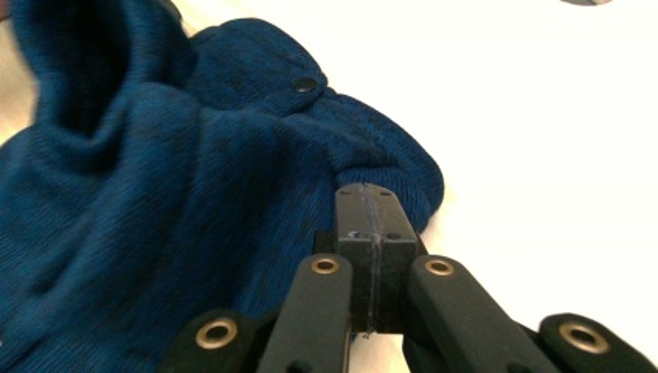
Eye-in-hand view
depth check: the surface at (635, 322) vs the surface at (362, 47), which is farther
Answer:
the surface at (362, 47)
Give me the depth of the surface at (450, 98).
Answer:
186 millimeters
What distance separates the surface at (339, 177) from the surface at (539, 53)?
Answer:
161 millimeters
Which is nearer to the camera, would you say: the surface at (211, 269) or the surface at (539, 53)?
Answer:
the surface at (211, 269)
i need the depth for the surface at (644, 142)
Answer:
165 millimeters
what's the real distance the surface at (362, 47) to the surface at (635, 322)
Answer:
187 millimeters
Say whether the surface at (339, 177) is located less than 290 millimeters from the camera that shot this.
Answer:
yes
What's the spatial distance between the surface at (211, 269) and the surface at (450, 98)?
Answer:
153 millimeters
